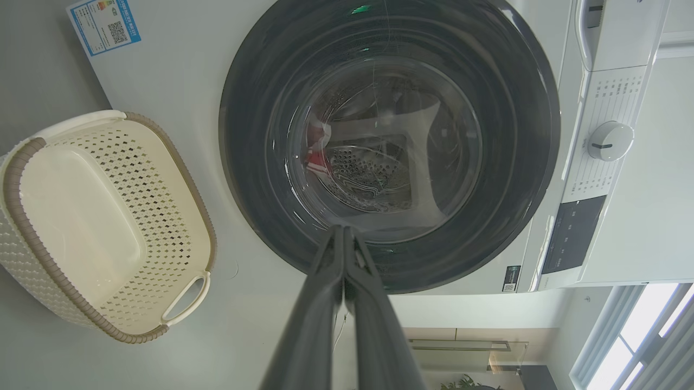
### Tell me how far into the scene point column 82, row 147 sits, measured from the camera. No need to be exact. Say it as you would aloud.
Thirty-five centimetres

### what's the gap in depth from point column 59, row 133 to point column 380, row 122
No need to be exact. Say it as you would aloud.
Sixteen centimetres

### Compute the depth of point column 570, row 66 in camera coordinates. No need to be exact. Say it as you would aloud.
Thirty-two centimetres

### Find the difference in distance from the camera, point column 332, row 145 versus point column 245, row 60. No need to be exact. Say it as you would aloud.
Fifteen centimetres

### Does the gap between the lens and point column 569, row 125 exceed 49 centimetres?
No

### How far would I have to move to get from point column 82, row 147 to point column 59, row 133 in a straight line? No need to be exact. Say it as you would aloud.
Nine centimetres

